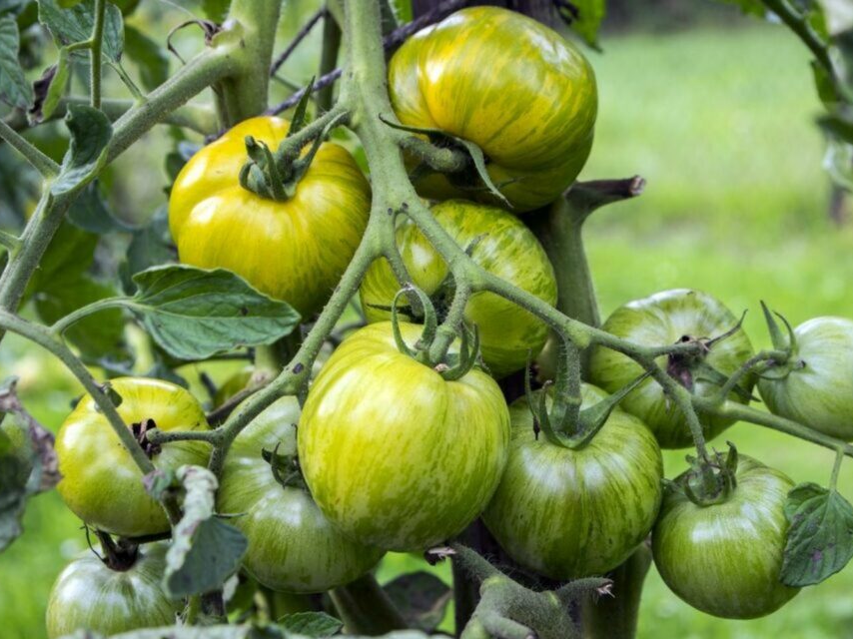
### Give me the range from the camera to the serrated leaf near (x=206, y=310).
52.0 cm.

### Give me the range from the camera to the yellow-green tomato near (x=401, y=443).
49.1 cm.

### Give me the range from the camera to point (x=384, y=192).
54.2 cm.

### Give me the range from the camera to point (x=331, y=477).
49.9 cm.

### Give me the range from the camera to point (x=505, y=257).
56.4 cm.

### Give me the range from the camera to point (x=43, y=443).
48.7 cm.

